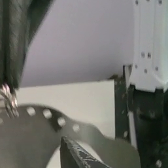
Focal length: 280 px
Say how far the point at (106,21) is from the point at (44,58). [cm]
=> About 21.7 centimeters.
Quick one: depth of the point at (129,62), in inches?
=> The camera is 35.6 inches from the point at (129,62).
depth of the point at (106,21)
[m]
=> Looks like 0.837 meters.
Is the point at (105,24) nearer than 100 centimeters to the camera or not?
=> Yes
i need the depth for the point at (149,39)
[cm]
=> Maybe 48.9 centimeters.
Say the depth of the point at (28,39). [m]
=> It's roughly 0.147 meters from the lens.
